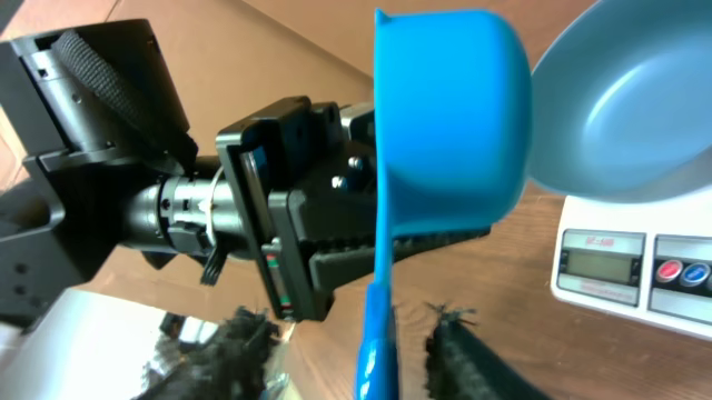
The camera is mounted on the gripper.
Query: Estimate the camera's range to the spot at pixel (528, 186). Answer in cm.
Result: 41.4 centimeters
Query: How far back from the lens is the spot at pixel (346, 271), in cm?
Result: 15.4 centimeters
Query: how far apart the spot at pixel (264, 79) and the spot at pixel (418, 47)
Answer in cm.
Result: 89.8 centimeters
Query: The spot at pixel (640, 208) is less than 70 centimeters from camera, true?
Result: yes
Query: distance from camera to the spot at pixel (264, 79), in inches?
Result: 36.4 inches
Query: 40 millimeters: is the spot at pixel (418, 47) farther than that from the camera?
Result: yes
